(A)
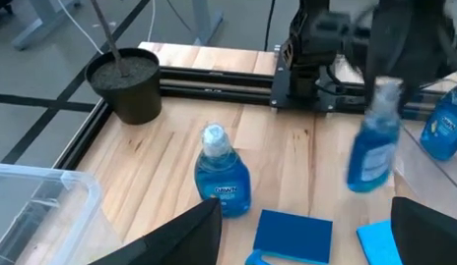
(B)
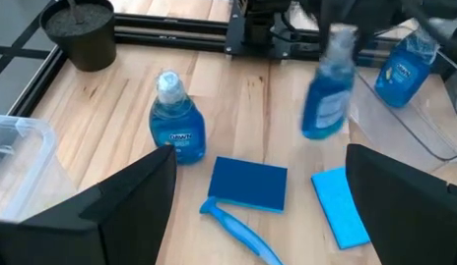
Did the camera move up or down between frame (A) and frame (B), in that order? Down.
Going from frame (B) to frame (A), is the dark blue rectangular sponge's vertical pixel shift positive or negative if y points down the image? Positive.
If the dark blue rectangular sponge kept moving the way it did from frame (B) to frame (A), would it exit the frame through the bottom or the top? The bottom.
